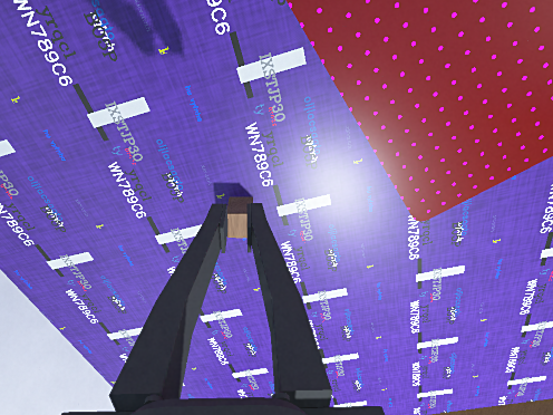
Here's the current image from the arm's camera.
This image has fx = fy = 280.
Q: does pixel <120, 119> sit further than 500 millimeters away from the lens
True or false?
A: False
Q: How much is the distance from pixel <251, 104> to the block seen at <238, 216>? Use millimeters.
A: Around 132 millimeters.
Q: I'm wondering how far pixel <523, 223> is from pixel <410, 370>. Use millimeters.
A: Close to 365 millimeters.
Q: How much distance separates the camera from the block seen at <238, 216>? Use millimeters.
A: Somewhere near 334 millimeters.
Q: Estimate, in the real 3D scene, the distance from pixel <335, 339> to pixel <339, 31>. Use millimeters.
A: Just about 499 millimeters.
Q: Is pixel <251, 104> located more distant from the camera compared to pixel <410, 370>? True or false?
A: False
